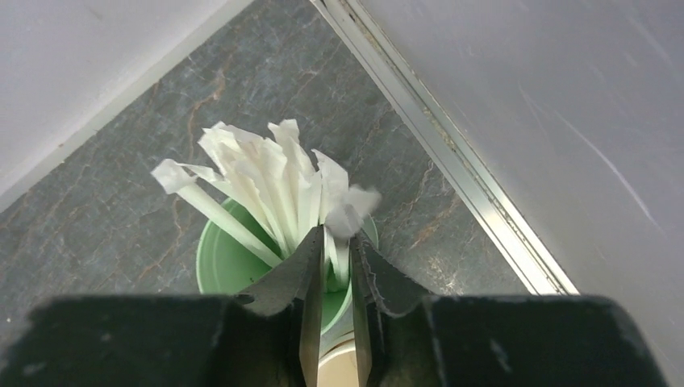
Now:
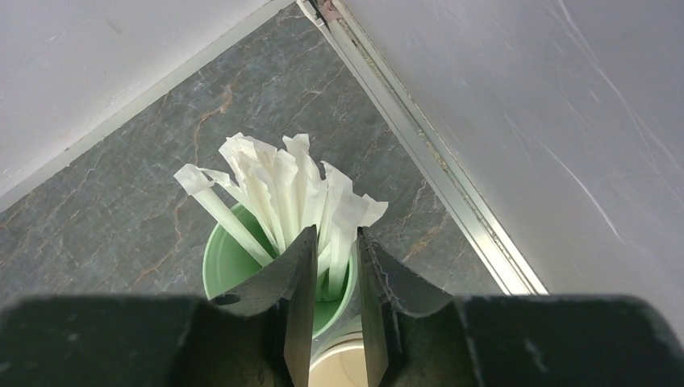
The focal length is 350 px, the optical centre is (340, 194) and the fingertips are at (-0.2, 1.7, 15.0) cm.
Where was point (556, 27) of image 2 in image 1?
out of view
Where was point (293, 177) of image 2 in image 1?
[282, 168]
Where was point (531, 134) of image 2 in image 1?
[549, 106]
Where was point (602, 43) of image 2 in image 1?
out of view
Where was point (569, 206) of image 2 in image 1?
[592, 186]
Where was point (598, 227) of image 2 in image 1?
[626, 208]
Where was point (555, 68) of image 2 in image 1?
[581, 29]
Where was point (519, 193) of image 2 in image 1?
[534, 172]
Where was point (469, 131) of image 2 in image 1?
[478, 107]
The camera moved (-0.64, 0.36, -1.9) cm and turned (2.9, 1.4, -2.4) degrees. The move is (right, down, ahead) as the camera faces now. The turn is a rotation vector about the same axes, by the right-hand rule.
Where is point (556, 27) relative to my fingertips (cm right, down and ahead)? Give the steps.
Match in image 1: out of view, so can't triangulate
Depth by eye ~ 14.6 cm
Right of the camera ~ 9.2 cm
Down from the camera ~ -7.1 cm
From the fingertips = (right, down, depth) - fingertips = (9.2, -7.1, 14.6) - (-0.2, 1.7, 15.0) = (9.4, -8.8, -0.4) cm
Would the fingertips close on that exact spot? no
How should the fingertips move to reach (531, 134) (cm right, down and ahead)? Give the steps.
Match in image 1: (549, 106)
Lens distortion: small
Corrected for the turn = (549, 106) rotated by (-2.9, -1.4, 2.4) degrees = (538, 134)
Parallax in x = 538 - 531 = 7 px, too small to triangulate
Depth by eye ~ 21.7 cm
Right of the camera = (x - centre x) * depth / focal length = (531 - 340) * 21.7 / 350 = 11.8 cm
Down from the camera = (y - centre y) * depth / focal length = (134 - 194) * 21.7 / 350 = -3.7 cm
From the fingertips = (right, down, depth) - fingertips = (11.8, -3.7, 21.7) - (-0.2, 1.7, 15.0) = (12.0, -5.4, 6.7) cm
Would the fingertips close on that exact spot? no
